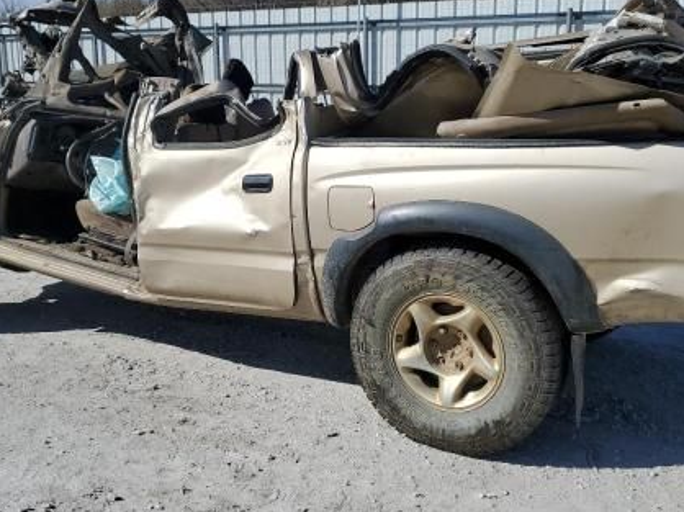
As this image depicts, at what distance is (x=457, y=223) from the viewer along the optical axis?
330cm

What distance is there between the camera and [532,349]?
325cm

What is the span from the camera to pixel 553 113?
3209 mm

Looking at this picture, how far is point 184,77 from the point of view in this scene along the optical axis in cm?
564

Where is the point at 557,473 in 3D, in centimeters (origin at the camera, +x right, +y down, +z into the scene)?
(87, 88, 335)

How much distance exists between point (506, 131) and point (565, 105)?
25 cm

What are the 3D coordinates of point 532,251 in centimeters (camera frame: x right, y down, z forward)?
(74, -2, 320)

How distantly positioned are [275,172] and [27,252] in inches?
74.9

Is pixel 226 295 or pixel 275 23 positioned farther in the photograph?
pixel 275 23

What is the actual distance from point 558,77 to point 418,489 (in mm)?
1676

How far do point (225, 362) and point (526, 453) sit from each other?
183cm

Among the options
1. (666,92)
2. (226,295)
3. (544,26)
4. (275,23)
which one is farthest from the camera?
(275,23)

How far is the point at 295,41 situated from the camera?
552 inches

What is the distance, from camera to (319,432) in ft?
12.2

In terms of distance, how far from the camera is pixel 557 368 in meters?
3.26

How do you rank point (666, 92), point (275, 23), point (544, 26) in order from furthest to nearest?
point (275, 23) → point (544, 26) → point (666, 92)

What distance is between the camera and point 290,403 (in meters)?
4.06

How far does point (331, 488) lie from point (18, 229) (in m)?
3.03

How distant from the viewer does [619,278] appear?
3.14m

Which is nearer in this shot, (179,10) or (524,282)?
(524,282)

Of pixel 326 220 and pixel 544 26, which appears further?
pixel 544 26

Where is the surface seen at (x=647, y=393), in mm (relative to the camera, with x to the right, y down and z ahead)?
(1530, 689, 4151)

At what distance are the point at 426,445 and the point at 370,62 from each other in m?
10.3
